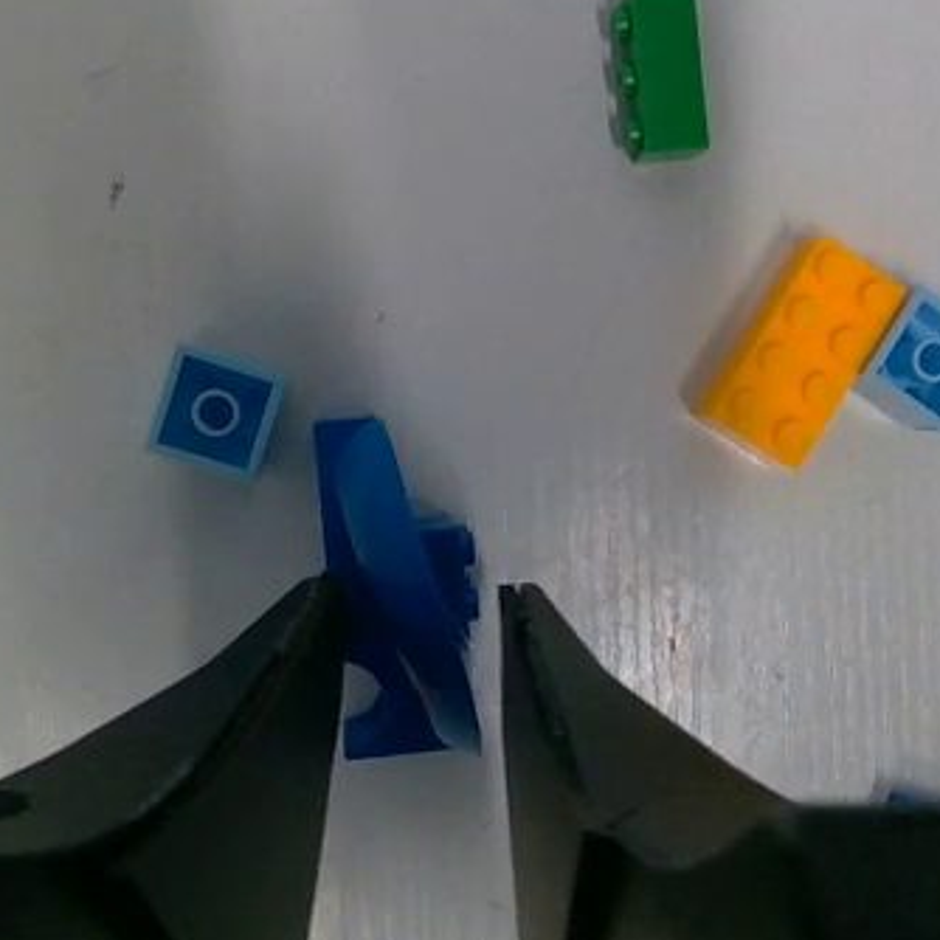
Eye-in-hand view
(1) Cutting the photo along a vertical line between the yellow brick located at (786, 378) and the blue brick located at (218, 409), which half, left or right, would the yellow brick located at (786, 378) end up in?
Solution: Right
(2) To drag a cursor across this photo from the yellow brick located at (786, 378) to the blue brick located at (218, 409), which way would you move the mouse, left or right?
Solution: Left
